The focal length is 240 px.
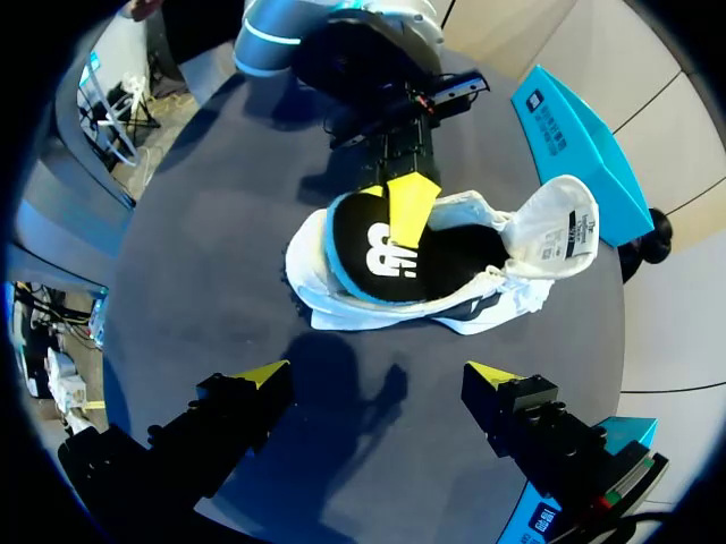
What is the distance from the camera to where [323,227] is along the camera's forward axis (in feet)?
0.378

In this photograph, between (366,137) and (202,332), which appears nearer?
(366,137)

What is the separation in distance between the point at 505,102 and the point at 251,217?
0.611 metres

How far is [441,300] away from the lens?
0.476 feet

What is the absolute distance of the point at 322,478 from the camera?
0.590ft

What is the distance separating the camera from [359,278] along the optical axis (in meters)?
0.112

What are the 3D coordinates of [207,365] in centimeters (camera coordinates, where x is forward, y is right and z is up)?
(18.7, -17.5, -8.9)

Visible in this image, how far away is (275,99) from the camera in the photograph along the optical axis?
28.1 cm

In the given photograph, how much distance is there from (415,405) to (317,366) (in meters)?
0.107

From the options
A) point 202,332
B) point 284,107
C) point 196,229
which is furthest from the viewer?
point 284,107

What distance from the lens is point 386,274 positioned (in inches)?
4.81

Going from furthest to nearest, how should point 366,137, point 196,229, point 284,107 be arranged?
point 284,107 > point 196,229 > point 366,137

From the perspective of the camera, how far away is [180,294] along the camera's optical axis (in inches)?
7.72

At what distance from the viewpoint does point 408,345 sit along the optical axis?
232 millimetres

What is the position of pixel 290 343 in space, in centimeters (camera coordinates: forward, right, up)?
(21.1, -8.3, -6.2)

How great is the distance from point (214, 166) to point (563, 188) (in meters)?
0.373

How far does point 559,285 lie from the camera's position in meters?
0.293

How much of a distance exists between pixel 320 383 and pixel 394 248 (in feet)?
0.507

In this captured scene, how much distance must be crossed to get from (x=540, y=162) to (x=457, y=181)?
225 mm

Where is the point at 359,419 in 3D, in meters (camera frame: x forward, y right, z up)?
(0.205, -0.019, -0.138)

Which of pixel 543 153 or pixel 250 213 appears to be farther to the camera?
pixel 543 153

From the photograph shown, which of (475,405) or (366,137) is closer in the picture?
(475,405)

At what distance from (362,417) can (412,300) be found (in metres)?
0.146
